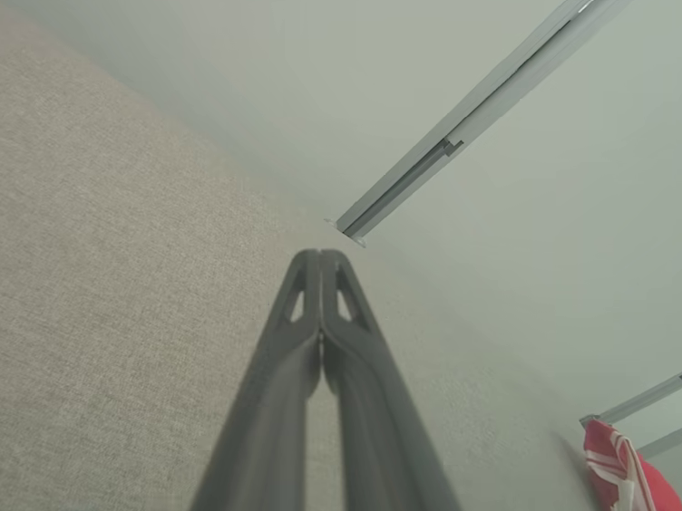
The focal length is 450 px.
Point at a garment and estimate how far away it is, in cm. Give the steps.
Position in the image: (631, 483)
Edges: (604, 504), (658, 471)
Size in the image = sqrt((658 - 604)^2 + (504 - 471)^2) = 63 px
Real size ≈ 7.0 cm
Depth = focal length * real size / size in the image = 450 * 7.0 / 63 = 50.0 cm
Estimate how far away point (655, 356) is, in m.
1.16
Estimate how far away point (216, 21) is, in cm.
62.3
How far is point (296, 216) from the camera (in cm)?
44.8
